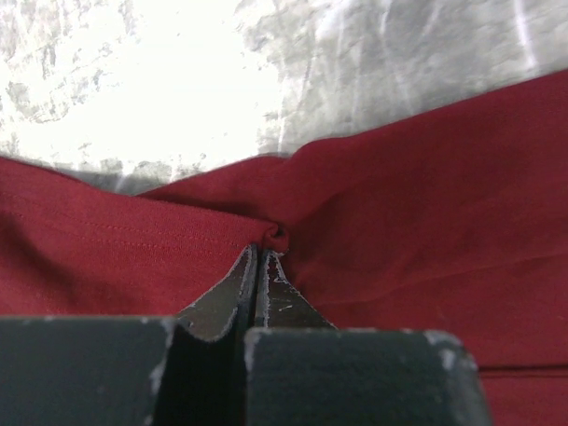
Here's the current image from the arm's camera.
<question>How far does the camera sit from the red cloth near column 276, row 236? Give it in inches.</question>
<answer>About 6.1 in</answer>
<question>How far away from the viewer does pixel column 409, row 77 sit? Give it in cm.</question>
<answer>About 13.9 cm</answer>
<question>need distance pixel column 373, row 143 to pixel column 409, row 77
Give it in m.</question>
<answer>About 0.028 m</answer>
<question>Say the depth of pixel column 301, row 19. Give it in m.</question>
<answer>About 0.134 m</answer>
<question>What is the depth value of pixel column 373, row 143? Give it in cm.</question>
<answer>About 14.0 cm</answer>
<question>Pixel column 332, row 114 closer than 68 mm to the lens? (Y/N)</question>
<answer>N</answer>
